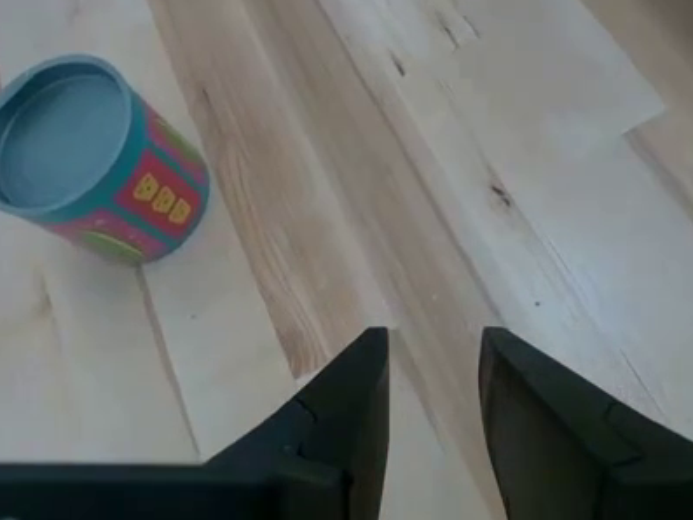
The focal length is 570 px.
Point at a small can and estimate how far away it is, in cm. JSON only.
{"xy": [86, 166], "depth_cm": 20.1}
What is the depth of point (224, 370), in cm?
22.0
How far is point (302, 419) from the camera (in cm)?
7.0
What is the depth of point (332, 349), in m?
0.21
